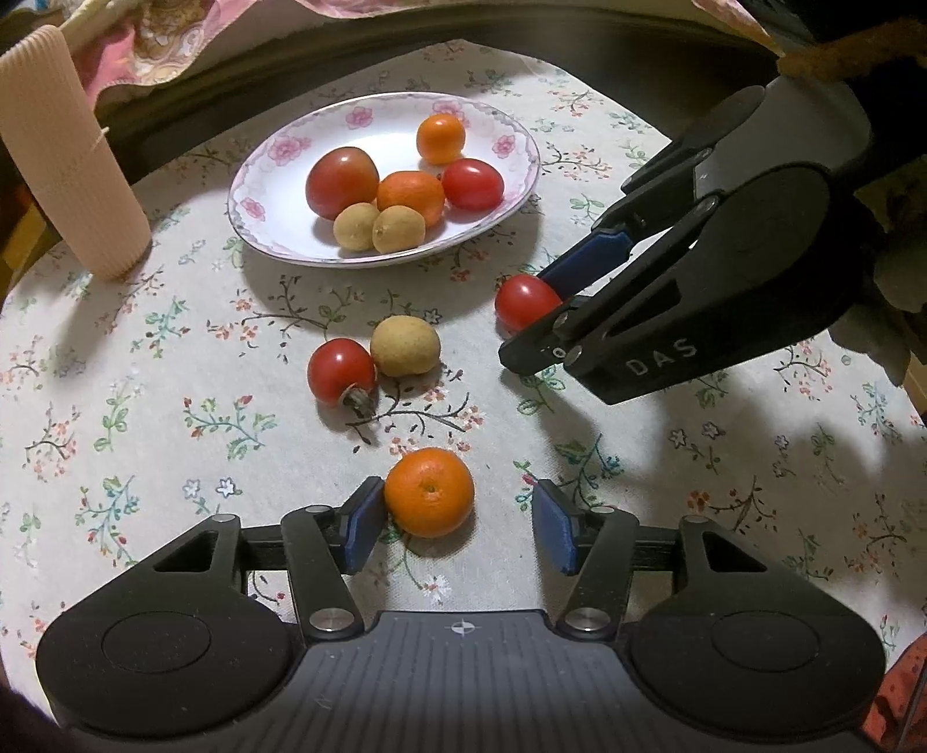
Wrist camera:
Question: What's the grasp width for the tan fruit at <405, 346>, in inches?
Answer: 1.2 inches, roughly.

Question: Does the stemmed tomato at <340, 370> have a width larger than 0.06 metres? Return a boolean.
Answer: False

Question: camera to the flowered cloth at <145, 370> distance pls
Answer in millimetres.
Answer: I'd say 187 millimetres.

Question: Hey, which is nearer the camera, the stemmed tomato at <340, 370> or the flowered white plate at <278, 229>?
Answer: The stemmed tomato sits closer.

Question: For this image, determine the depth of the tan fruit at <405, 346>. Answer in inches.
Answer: Depth: 6.8 inches.

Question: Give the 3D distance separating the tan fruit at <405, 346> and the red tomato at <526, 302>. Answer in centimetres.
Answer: approx 5.5 centimetres

